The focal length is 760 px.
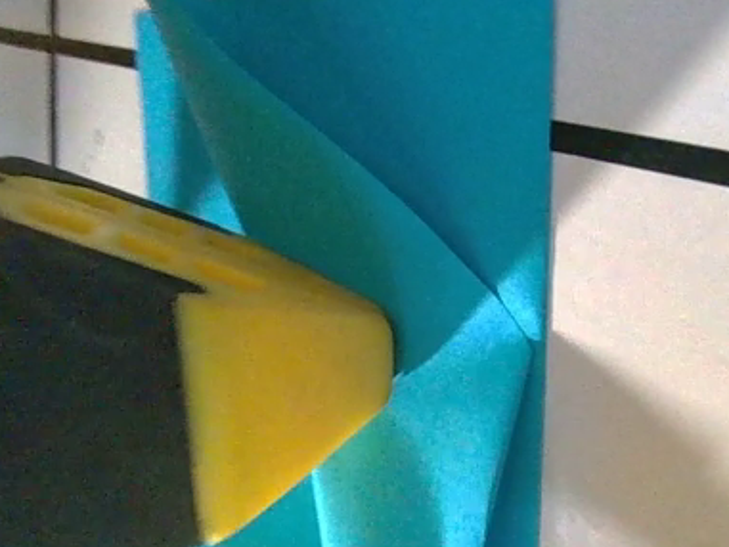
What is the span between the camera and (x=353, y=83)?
0.125 meters

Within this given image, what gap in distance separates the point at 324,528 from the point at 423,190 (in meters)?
0.063

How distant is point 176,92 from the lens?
15.6cm

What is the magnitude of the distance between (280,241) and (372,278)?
2.1 centimetres

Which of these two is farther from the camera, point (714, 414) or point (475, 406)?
point (475, 406)

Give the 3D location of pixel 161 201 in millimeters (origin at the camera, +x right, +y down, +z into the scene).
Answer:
(-42, -15, 164)

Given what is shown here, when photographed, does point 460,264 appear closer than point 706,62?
No

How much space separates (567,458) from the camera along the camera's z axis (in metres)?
0.105

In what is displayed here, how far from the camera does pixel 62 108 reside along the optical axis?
0.187 meters

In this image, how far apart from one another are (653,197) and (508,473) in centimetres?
4.5

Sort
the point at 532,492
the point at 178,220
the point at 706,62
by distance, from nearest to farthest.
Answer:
1. the point at 706,62
2. the point at 532,492
3. the point at 178,220

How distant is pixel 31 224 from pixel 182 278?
0.019 metres

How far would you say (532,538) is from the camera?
109mm

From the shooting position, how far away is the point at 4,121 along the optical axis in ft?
0.681

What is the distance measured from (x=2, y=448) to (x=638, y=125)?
88 mm

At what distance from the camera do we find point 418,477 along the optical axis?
120 mm

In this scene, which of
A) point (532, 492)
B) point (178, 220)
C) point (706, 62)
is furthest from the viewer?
point (178, 220)

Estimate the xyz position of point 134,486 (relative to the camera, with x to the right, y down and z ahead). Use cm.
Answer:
(-3.0, 2.8, 9.7)

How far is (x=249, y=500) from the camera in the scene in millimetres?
102

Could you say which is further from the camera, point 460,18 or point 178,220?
point 178,220

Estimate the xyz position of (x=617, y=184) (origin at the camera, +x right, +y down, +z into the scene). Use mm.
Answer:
(32, -11, 97)

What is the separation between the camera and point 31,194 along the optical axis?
0.371 feet

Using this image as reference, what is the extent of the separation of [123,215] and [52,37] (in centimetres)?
8.6
